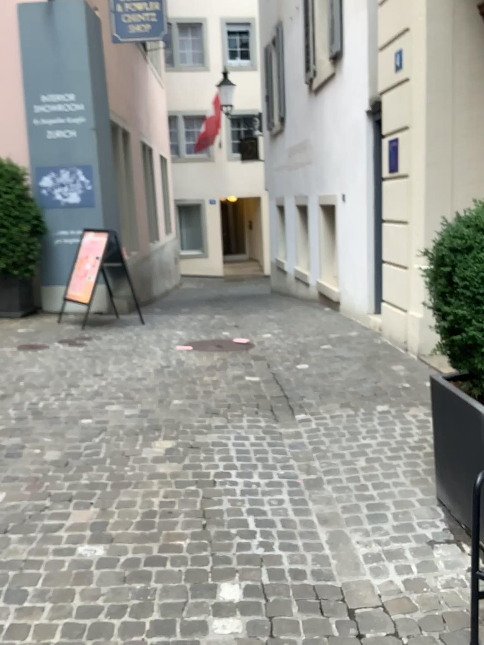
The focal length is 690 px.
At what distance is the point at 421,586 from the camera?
2560 millimetres

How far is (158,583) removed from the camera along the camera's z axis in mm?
2591

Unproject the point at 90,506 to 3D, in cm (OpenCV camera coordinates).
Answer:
(-70, 85, 319)

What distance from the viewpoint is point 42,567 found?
2.70 m

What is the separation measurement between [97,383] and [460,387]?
2.91 meters

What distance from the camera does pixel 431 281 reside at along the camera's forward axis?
2.77m

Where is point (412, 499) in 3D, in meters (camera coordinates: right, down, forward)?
(0.79, 0.82, 3.19)

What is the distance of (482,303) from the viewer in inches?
101

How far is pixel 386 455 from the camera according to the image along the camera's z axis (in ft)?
12.2

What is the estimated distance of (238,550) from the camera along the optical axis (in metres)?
2.81

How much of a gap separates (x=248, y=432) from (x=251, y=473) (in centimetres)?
57

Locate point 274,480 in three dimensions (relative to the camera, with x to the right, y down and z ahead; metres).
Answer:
(0.16, 0.79, 3.46)

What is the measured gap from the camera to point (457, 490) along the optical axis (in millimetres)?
2831

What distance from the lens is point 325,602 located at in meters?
2.49
